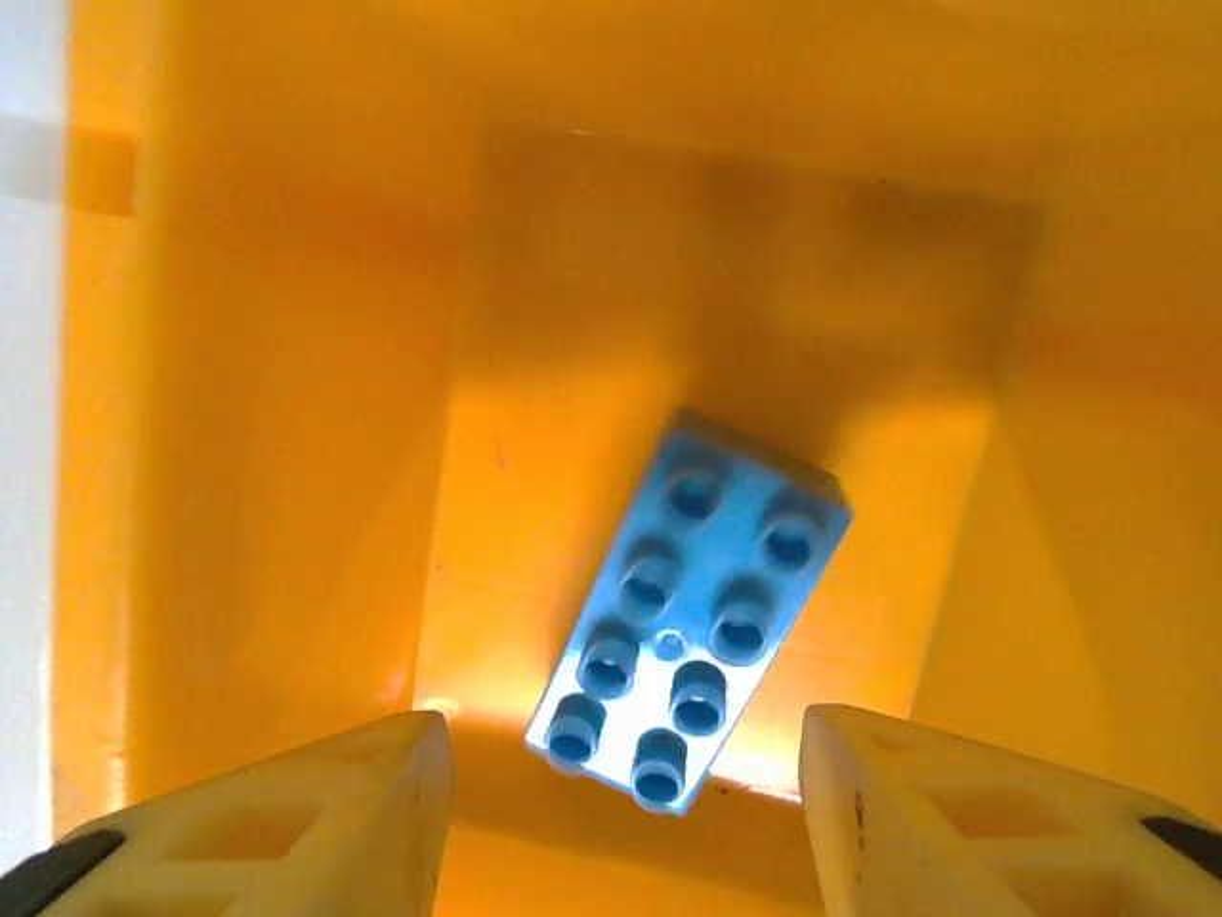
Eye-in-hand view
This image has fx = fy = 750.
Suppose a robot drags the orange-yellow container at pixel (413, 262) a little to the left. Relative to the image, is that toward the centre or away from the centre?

Away from the centre

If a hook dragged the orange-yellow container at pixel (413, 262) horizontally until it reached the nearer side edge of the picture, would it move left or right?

Left

